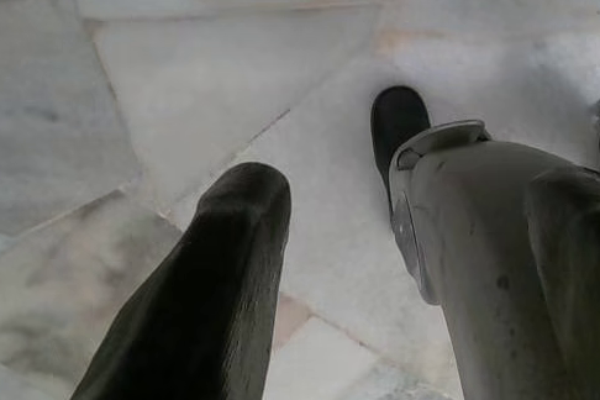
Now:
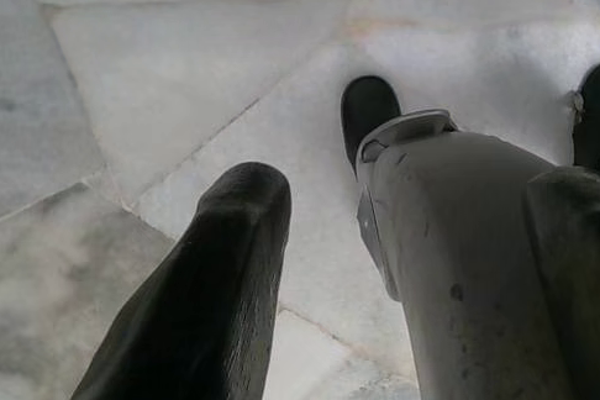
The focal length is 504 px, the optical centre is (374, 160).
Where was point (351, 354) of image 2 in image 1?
[378, 361]
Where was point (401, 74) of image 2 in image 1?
[430, 85]
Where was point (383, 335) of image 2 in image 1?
[410, 342]
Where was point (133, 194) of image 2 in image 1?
[168, 201]
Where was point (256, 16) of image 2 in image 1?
[288, 29]
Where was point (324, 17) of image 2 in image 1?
[353, 30]
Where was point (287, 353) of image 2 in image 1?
[315, 359]
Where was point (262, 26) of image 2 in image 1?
[293, 38]
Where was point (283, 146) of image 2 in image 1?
[313, 155]
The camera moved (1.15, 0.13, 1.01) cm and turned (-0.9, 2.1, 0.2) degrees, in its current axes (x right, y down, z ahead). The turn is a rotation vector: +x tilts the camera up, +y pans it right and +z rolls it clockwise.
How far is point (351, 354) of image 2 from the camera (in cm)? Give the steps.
Match in image 1: (378, 361)
Lens distortion: small
With the camera's turn undone = (378, 361) rotated by (0.9, -2.1, -0.2) degrees = (360, 352)
Disparity in x = 360 − 351 = 9 px, too small to triangulate
Depth by eye ≈ 63.4 cm
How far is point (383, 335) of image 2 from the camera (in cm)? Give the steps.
Match in image 1: (410, 342)
Lens distortion: small
With the camera's turn undone = (410, 342) rotated by (0.9, -2.1, -0.2) degrees = (392, 333)
Disparity in x = 392 − 383 = 9 px, too small to triangulate
Depth by eye ≈ 63.1 cm
